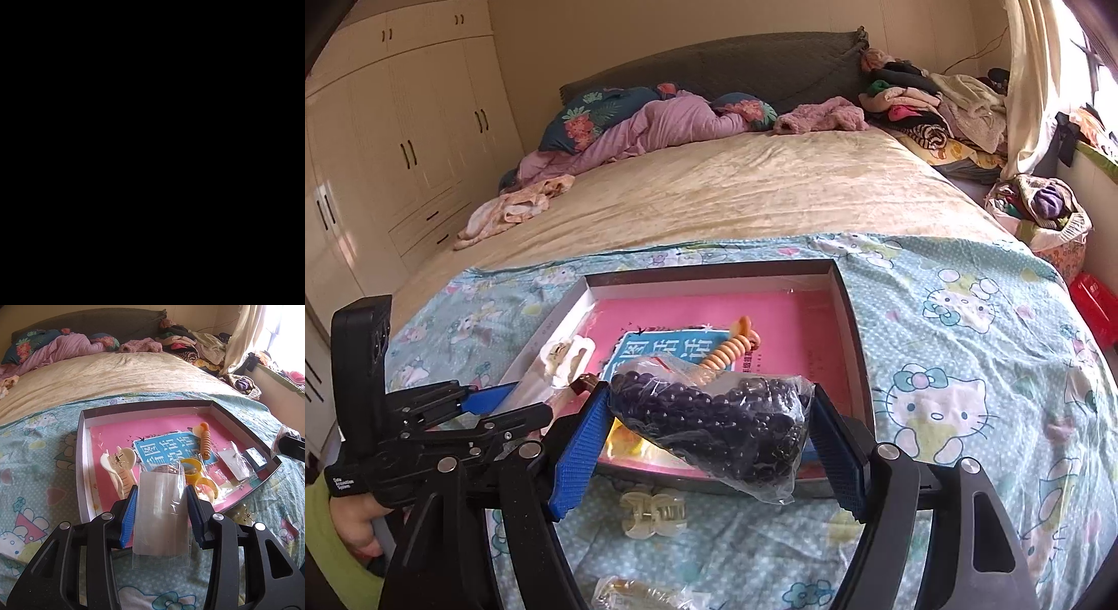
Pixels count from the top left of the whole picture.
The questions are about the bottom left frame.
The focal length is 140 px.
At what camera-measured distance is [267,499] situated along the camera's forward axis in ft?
0.579

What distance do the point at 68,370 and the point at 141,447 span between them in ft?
2.314

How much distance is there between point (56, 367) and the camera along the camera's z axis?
2.204ft

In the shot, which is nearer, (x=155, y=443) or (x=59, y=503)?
(x=59, y=503)

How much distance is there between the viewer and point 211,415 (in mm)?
328

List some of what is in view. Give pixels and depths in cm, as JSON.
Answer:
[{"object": "shallow box tray", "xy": [80, 455], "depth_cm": 16.5}, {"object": "white card", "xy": [159, 516], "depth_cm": 9.8}, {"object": "orange spiral clip", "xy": [205, 441], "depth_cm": 22.0}]

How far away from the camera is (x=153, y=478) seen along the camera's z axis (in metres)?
0.117

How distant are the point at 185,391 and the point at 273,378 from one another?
5.255 ft

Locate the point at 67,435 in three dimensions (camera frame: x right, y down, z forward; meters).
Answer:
(-0.152, -0.037, 0.224)

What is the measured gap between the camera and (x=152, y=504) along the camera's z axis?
0.340 ft

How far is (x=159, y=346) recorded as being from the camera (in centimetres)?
108.1

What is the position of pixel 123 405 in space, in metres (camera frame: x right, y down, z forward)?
(-0.054, -0.095, 0.250)

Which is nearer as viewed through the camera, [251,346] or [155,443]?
[155,443]

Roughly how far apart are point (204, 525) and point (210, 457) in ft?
0.506

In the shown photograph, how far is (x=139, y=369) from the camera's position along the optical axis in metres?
0.579

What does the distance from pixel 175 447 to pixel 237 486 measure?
114mm

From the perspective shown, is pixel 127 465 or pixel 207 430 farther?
pixel 207 430

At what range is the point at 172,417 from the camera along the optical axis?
292 millimetres
